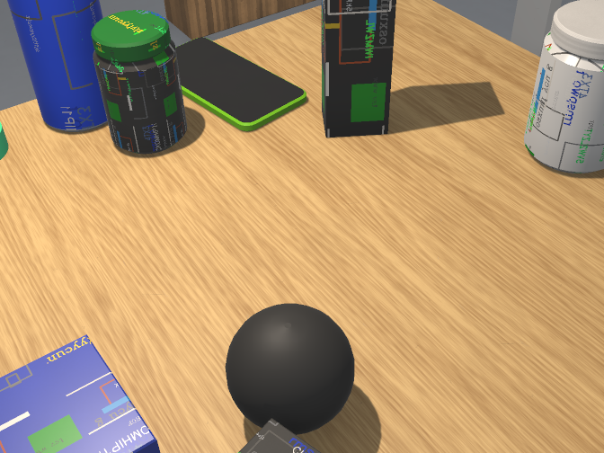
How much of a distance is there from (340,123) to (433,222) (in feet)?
0.396

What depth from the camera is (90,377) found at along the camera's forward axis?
1.104 ft

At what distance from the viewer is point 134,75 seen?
53.7cm

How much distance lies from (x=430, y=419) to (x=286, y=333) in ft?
0.328

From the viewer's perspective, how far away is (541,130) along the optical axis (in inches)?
21.59

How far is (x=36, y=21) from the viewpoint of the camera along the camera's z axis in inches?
21.50

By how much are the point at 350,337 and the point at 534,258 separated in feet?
0.454

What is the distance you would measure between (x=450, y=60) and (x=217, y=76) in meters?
0.211

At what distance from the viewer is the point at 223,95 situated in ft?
2.087

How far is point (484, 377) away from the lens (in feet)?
1.392

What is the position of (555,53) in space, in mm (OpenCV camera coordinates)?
(171, -117, 513)

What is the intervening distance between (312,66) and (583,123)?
0.841 feet

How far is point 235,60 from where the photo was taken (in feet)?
2.230

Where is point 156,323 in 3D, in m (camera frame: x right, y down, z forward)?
(-0.089, 0.059, 0.459)

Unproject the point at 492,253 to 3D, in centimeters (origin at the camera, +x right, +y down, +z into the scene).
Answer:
(12.5, 1.7, 49.8)

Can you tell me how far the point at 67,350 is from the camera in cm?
34.8

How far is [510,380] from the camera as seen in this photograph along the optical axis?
1.385 feet

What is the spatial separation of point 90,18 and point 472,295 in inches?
13.53
